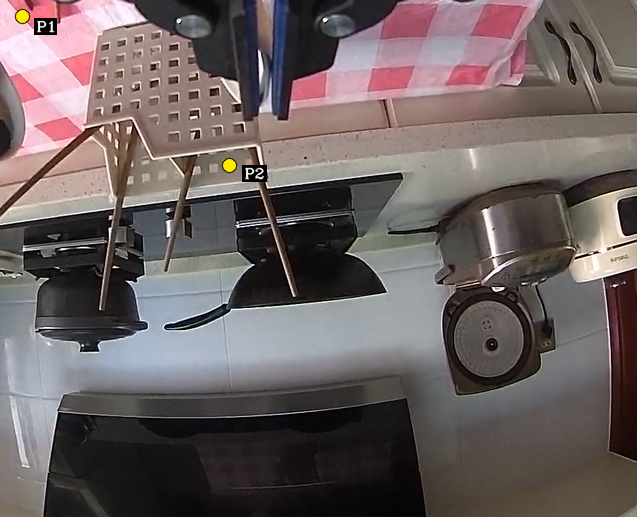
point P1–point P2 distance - 0.248 metres
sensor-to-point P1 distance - 0.252 metres
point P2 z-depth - 0.370 metres
